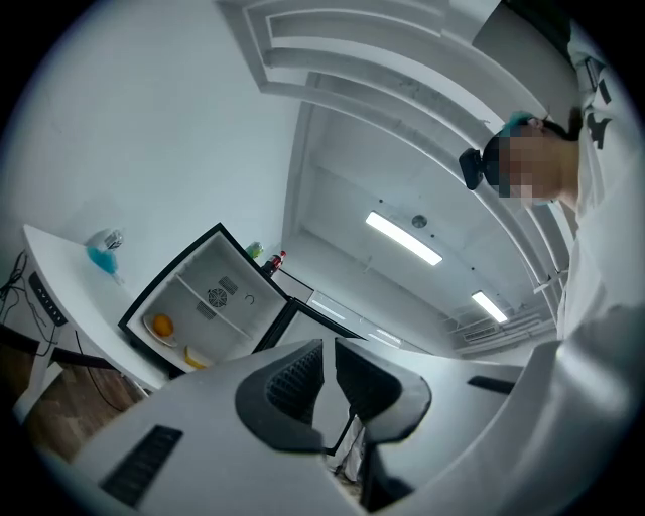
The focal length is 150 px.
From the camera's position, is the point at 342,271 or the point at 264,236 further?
the point at 342,271

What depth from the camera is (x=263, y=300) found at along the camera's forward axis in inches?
27.19

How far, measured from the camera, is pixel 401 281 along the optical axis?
303.0cm

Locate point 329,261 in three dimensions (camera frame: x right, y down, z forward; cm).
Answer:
(8.7, 4.4, 311.6)

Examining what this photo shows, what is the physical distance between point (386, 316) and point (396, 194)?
2267 millimetres

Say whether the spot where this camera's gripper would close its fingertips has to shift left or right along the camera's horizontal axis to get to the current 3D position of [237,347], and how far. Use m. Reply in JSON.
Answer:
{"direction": "left", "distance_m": 0.362}

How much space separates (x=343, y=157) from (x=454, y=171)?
5.655 feet

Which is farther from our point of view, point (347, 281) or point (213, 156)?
point (347, 281)

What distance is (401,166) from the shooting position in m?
1.664

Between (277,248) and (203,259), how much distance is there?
2001 mm

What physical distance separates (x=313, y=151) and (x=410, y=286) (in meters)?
3.131

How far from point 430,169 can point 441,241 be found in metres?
1.138

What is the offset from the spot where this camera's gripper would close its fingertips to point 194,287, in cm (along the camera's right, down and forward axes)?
(-54.5, 6.3, 39.7)

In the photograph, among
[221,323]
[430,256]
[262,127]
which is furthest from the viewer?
[430,256]

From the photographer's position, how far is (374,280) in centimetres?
311.5

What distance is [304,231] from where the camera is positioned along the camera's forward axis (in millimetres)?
3338

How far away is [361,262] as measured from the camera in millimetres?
3216

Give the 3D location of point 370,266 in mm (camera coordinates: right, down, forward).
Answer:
(973, 153, 3173)

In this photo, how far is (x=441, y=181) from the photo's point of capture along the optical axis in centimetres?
153.9

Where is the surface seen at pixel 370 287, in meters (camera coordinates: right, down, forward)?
(0.936, 0.584, 3.028)

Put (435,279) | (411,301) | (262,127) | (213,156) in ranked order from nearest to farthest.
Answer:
(213,156)
(262,127)
(435,279)
(411,301)

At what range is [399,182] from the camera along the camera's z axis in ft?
5.986

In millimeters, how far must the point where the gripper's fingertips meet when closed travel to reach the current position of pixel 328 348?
484

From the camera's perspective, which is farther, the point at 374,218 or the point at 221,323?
the point at 374,218

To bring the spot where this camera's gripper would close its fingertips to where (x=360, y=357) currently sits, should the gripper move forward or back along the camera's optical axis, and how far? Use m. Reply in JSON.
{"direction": "back", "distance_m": 0.033}

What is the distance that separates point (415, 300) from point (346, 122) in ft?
11.761

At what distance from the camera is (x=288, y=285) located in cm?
278.5
